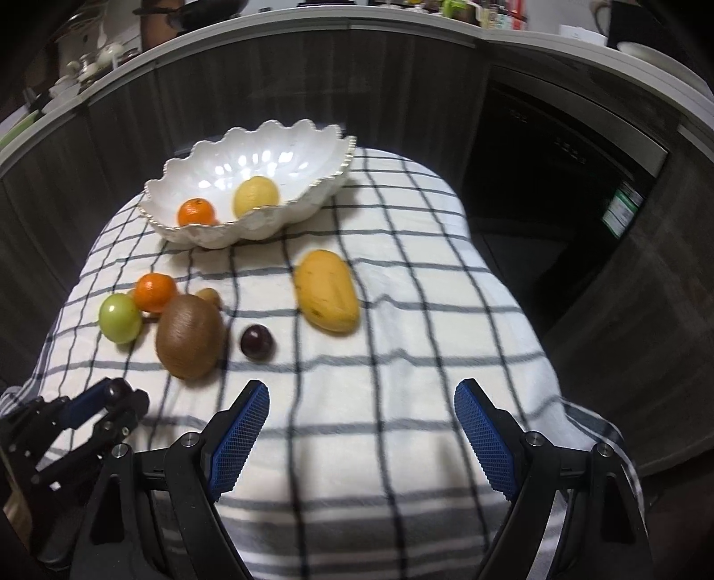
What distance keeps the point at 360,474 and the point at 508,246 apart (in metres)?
0.653

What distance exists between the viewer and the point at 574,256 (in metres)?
0.389

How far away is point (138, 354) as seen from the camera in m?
0.194

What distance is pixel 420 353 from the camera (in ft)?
0.701

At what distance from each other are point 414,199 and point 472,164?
0.577 metres

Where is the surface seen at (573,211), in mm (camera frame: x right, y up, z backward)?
(386, 176, -369)

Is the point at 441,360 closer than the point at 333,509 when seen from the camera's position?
No

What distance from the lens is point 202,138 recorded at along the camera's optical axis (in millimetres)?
652

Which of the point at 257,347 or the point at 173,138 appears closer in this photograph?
the point at 257,347

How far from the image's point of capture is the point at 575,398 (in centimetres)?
38.0

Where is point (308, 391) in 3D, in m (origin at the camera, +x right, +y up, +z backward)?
(-0.039, -0.061, -0.191)

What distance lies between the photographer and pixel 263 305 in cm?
23.7

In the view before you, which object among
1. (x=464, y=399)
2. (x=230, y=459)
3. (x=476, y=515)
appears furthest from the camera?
(x=476, y=515)

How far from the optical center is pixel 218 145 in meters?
0.348

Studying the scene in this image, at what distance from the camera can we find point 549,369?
19.8cm

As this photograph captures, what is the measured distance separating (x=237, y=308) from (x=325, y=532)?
0.646 feet

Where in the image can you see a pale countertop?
[558, 45]

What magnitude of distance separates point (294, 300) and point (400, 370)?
111 millimetres

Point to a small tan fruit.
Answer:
[209,298]
